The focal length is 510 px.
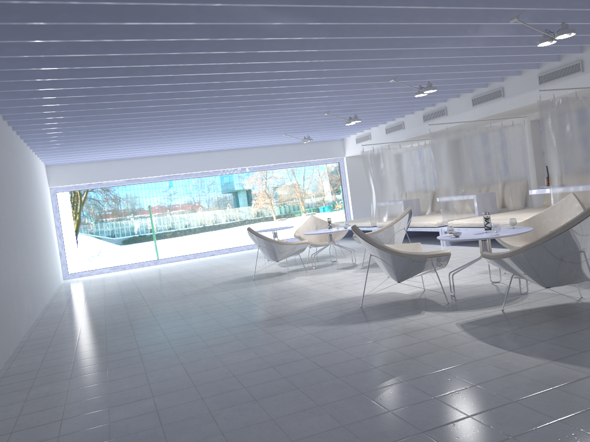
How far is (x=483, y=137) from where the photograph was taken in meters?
8.54

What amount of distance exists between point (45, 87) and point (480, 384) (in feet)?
15.4

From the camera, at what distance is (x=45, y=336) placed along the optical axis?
5.24m

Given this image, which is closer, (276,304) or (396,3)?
(396,3)

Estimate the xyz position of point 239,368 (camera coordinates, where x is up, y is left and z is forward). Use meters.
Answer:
(-0.97, 0.36, 3.37)

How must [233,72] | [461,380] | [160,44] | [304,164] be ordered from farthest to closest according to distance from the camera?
[304,164], [233,72], [160,44], [461,380]

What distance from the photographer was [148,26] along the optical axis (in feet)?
13.2

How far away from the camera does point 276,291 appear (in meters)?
6.10

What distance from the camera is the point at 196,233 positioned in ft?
44.6

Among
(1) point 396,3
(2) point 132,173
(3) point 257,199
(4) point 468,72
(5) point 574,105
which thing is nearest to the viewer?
(1) point 396,3

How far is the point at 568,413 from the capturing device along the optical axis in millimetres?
2167

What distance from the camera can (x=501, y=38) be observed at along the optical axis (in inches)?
225

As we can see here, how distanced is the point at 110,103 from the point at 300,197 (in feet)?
28.9

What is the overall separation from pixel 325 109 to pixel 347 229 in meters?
2.19

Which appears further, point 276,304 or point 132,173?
point 132,173

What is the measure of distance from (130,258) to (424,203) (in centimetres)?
738

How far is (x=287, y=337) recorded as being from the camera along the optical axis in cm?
397

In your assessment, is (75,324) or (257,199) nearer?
(75,324)

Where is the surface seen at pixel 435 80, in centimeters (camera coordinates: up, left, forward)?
(206, -206, 748)

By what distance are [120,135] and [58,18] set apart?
494 centimetres

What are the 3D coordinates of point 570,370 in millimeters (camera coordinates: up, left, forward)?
(-766, -1413, 2618)

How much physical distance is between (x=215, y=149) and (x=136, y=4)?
27.4 feet

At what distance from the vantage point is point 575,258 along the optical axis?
135 inches
